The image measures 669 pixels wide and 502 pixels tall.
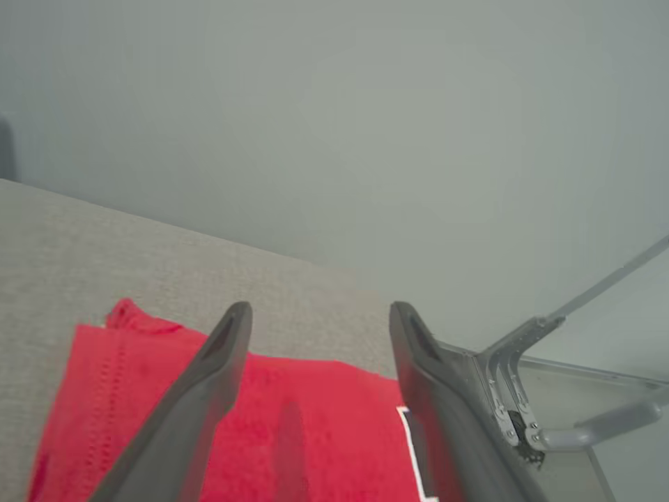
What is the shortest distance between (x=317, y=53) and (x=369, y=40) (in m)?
0.06

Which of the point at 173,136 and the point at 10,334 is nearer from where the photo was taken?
the point at 10,334

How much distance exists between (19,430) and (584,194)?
72.1 cm

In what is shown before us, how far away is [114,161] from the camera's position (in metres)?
0.47

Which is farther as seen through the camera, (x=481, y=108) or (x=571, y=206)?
(x=571, y=206)

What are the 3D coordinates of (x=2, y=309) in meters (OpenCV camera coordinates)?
(-0.148, 0.026, 0.138)

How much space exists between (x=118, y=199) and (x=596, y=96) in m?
0.68

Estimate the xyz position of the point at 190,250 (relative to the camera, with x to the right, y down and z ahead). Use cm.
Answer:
(-9.7, 0.0, 22.6)

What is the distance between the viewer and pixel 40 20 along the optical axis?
34.8 cm

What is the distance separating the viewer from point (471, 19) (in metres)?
0.40

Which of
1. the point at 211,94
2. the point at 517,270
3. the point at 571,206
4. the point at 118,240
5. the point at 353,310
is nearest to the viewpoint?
the point at 118,240

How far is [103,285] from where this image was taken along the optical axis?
173mm

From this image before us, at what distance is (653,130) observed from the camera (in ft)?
1.69

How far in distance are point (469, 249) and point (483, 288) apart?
0.12 meters

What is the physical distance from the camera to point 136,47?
37.9cm

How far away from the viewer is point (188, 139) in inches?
18.06

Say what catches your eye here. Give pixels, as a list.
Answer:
- garment (297, 432)
- metal bracket (514, 411)

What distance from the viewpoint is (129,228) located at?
0.21m
